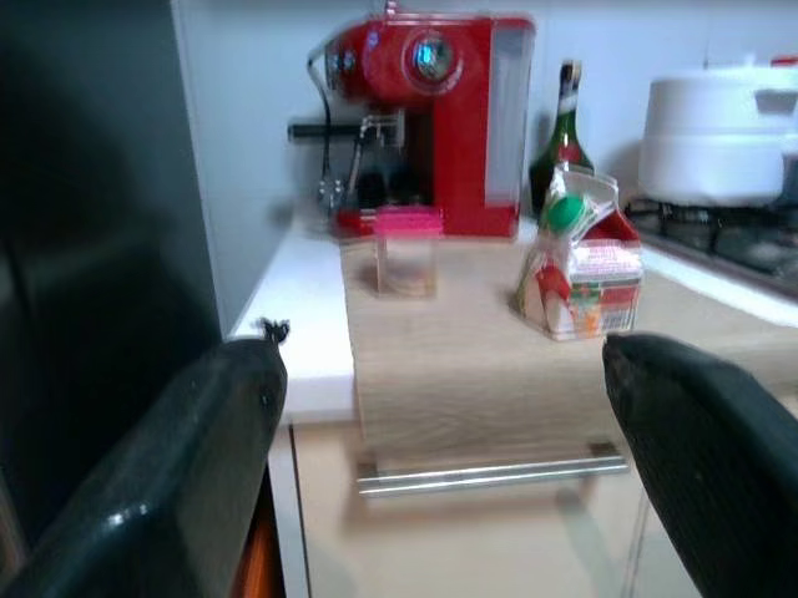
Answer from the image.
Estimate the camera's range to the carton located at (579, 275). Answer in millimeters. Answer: 354
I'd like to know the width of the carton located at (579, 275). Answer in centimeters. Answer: 7.9
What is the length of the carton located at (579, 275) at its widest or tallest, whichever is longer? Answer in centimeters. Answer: 12.3
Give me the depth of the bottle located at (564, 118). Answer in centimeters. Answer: 76.5
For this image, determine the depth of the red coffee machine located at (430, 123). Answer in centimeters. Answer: 64.5
